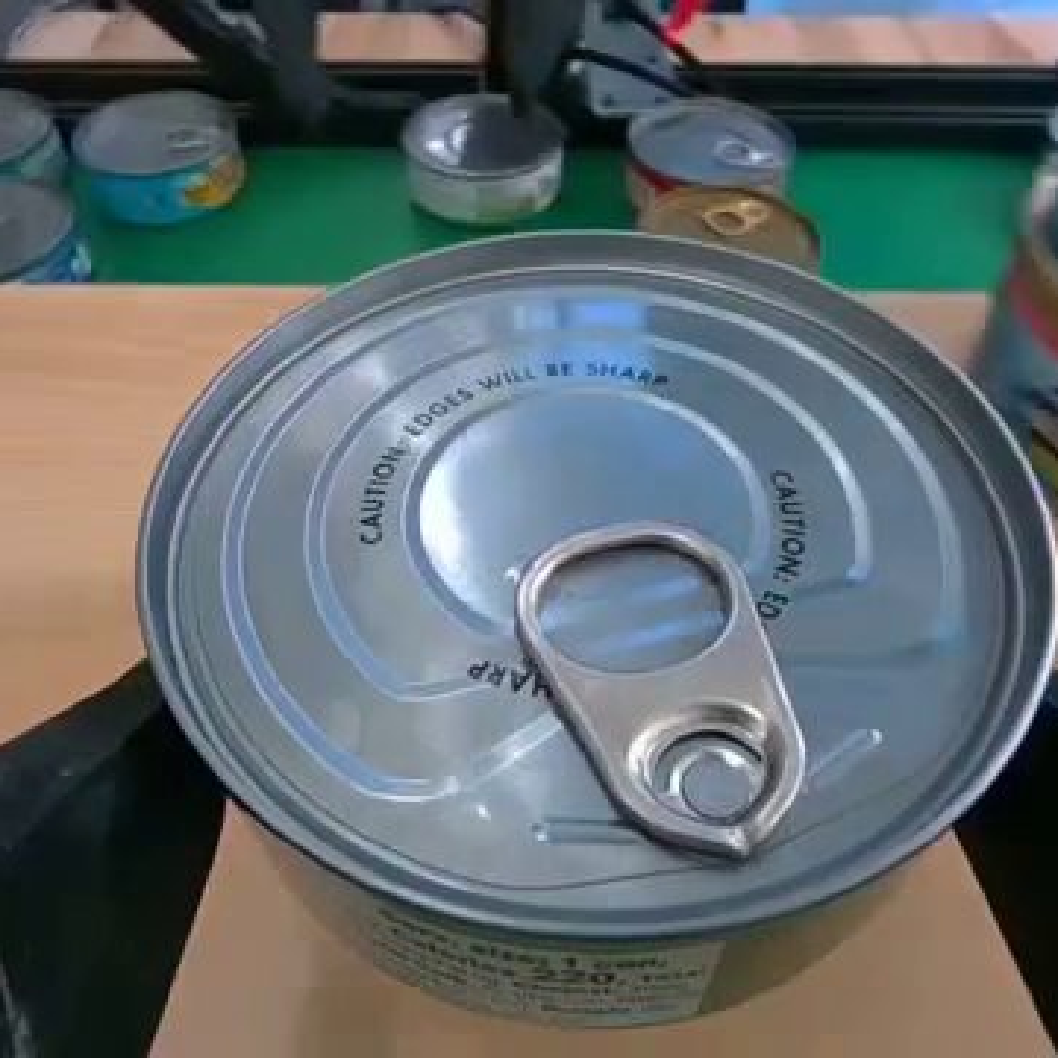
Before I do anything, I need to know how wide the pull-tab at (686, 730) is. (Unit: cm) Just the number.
1.8
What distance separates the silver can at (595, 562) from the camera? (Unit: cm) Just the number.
8.9
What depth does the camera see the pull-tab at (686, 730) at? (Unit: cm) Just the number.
7.8
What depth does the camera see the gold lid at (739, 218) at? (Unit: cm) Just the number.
45.5
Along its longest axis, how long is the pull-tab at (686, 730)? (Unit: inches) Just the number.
1.2
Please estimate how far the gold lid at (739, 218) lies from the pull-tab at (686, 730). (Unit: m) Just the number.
0.423
